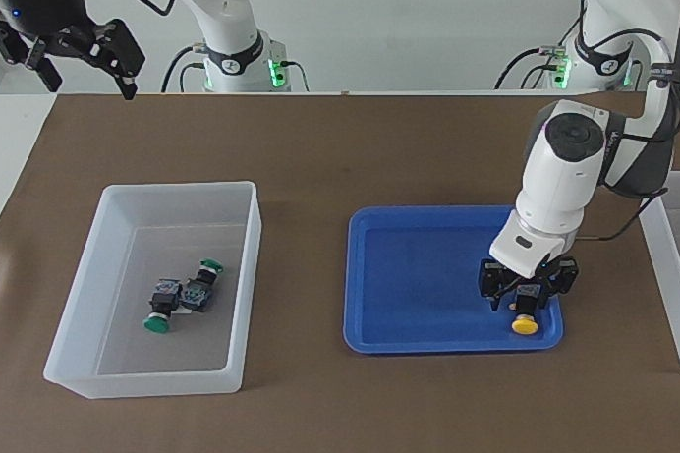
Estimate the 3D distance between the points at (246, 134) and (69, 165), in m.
0.32
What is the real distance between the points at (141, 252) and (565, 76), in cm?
96.1
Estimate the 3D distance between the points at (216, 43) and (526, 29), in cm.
102.3
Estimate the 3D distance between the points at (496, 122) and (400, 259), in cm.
37.3
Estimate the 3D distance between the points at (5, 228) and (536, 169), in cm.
90.1
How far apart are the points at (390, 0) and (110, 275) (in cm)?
117.6
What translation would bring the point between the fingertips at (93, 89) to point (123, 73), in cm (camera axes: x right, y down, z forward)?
5.7, -1.0, -4.3
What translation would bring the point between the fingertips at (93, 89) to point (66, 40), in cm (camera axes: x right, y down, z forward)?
1.8, -3.4, -8.5
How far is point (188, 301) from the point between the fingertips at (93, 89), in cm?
36.3
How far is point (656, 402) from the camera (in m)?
0.88
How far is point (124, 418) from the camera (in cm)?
85.0
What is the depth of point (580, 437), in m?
0.85
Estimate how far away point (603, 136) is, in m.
0.69
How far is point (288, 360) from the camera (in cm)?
90.5
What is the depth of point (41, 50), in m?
0.64
